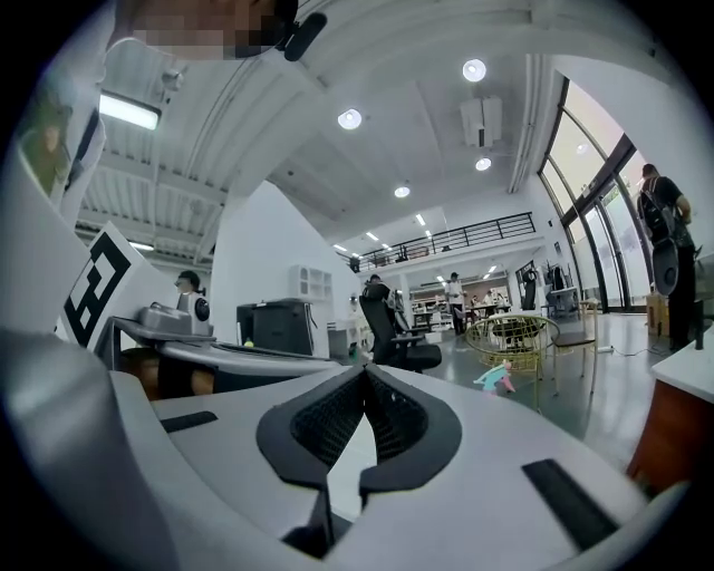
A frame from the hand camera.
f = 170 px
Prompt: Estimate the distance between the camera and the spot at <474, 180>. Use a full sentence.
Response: Measured from the camera, the spot at <474, 180> is 459 cm away.

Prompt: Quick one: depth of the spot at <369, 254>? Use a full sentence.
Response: From the viewpoint of this photo, the spot at <369, 254> is 713 cm away.

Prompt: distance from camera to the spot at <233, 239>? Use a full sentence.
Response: The spot at <233, 239> appears at a camera distance of 151 cm.

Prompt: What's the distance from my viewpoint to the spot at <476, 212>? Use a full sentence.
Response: The depth of the spot at <476, 212> is 489 cm.

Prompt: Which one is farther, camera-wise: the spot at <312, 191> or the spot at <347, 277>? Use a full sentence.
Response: Between the spot at <312, 191> and the spot at <347, 277>, the greater distance from the camera belongs to the spot at <312, 191>.

